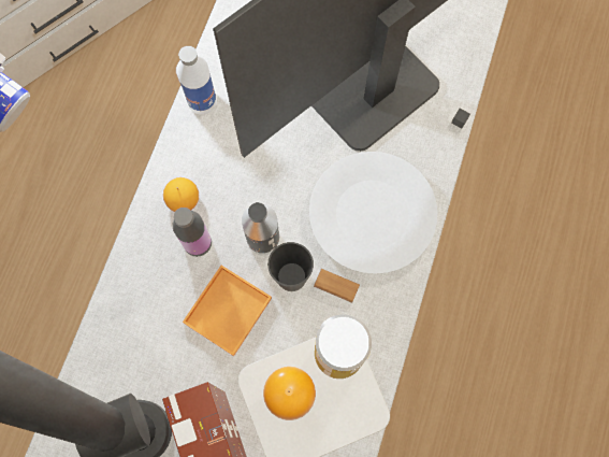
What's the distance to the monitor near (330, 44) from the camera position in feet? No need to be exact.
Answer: Looks like 3 feet.
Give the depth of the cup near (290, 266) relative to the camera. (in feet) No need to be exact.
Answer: Roughly 4 feet.
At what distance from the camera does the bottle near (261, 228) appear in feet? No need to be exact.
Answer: Looks like 4 feet.
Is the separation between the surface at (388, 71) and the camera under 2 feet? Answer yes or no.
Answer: no
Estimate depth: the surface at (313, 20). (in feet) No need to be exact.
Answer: The surface at (313, 20) sits about 3 feet away.
